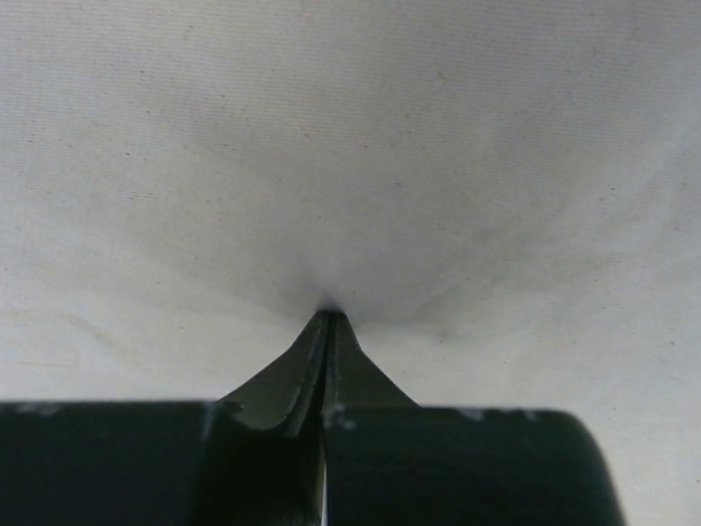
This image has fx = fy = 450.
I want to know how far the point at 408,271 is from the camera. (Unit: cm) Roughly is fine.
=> ~13 centimeters
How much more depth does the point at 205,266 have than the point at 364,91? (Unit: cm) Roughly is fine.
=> ~4 centimeters
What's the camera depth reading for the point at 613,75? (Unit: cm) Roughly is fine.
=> ~8 centimeters
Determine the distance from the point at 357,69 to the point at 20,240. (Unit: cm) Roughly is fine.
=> ~11 centimeters
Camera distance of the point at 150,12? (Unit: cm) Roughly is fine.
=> ~8 centimeters
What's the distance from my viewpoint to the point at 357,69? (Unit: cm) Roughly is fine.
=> ~9 centimeters
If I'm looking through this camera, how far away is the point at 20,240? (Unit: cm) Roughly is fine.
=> ~13 centimeters
